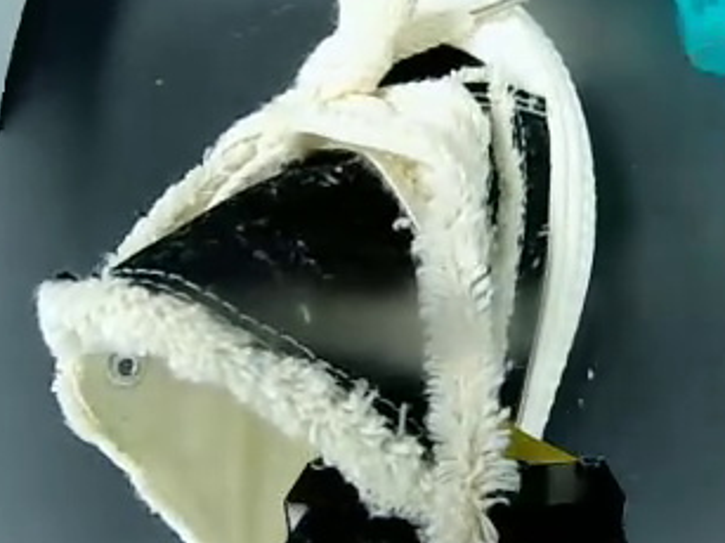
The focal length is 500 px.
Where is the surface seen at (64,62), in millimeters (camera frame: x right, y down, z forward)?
(-173, -109, 226)

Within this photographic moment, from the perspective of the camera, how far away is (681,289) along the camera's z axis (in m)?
0.206

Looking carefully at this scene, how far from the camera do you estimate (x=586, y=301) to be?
209 mm

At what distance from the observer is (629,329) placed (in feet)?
0.682

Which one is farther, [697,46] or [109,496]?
[109,496]

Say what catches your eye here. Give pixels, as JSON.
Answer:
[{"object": "shoe", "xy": [433, 171]}]

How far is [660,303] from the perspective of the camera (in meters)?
0.207

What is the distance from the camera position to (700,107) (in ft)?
0.672

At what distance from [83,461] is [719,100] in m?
0.390

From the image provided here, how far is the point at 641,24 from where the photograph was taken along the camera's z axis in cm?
20.6

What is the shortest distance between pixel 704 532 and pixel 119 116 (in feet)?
1.267

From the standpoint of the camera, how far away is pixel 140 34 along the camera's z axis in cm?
22.3

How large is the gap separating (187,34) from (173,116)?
1.73 inches

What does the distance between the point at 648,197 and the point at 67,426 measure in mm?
318

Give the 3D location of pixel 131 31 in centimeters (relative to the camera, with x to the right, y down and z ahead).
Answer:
(-12.9, -12.1, 22.3)

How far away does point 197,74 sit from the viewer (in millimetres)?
221

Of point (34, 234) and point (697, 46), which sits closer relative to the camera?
point (697, 46)
